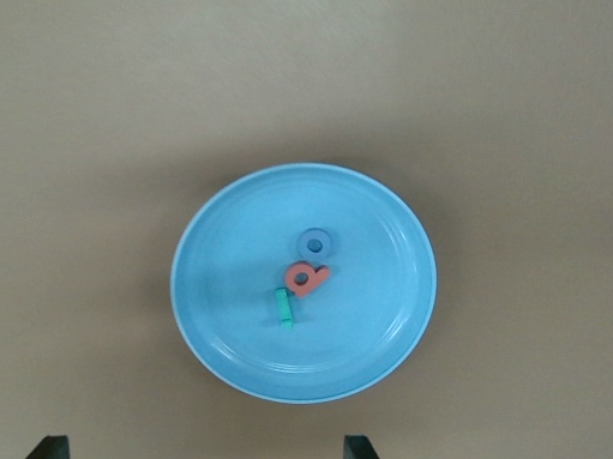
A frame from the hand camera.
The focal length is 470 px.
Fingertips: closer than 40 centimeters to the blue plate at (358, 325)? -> Yes.
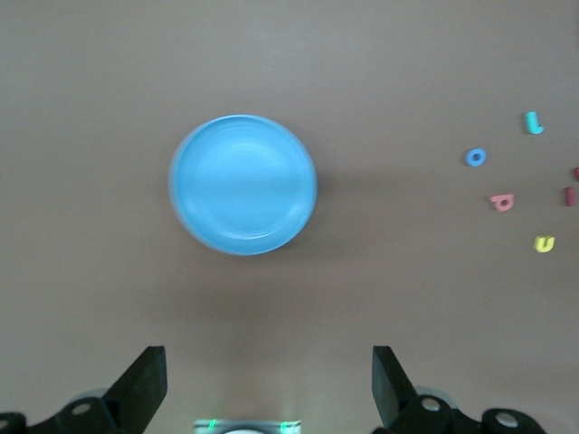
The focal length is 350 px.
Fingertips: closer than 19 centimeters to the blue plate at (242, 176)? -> No.
